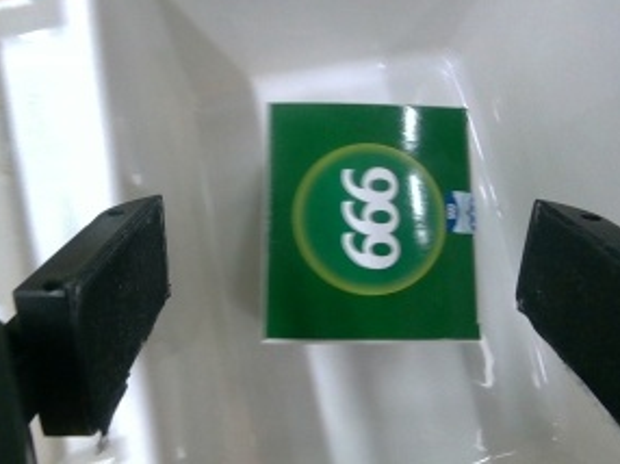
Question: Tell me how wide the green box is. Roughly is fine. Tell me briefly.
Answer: Maybe 74 millimetres.

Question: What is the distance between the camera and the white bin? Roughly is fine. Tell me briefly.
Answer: Approximately 193 millimetres.

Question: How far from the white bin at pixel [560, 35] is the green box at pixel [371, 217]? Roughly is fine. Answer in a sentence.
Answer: The distance is about 113 millimetres.

